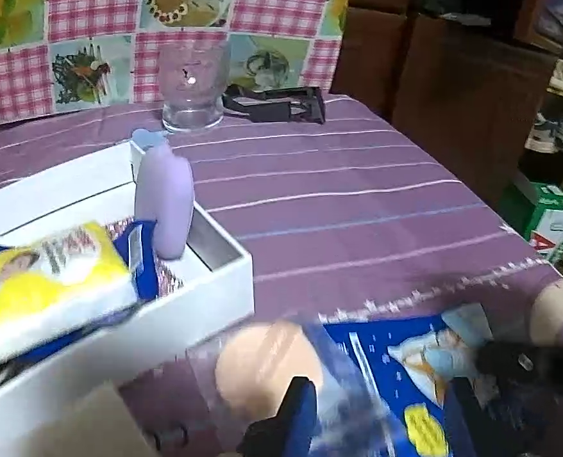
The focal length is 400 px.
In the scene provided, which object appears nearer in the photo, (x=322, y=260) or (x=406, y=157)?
(x=322, y=260)

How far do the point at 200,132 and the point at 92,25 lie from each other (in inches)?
8.92

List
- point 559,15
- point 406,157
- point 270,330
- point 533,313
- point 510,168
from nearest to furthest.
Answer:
1. point 270,330
2. point 533,313
3. point 406,157
4. point 559,15
5. point 510,168

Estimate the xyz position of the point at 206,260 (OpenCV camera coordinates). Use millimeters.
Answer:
(-47, 19, 238)

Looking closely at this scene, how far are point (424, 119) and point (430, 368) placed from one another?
0.578 m

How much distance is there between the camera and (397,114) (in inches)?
25.08

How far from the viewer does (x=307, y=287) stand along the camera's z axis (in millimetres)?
236

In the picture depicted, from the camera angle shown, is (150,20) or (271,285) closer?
(271,285)

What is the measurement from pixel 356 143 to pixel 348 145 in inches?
0.48

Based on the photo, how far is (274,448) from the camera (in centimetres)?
8.4

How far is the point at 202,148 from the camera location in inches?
15.52

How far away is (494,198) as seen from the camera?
855mm

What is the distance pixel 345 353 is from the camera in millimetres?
190

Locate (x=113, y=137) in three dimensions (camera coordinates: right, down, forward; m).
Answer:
(-0.199, -0.108, 0.422)

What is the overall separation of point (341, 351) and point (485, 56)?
0.647 m

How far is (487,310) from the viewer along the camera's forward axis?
0.222 m

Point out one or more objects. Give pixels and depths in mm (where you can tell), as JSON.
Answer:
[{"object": "glass", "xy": [193, 88]}, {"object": "purple striped tablecloth", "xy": [344, 203], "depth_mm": 319}, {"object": "yellow tissue pack", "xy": [43, 292], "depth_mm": 147}, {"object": "blue packet", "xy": [402, 369], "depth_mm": 181}, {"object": "white box", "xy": [222, 267]}, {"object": "purple bottle", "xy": [166, 203], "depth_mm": 218}]

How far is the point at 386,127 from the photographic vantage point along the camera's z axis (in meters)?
0.480
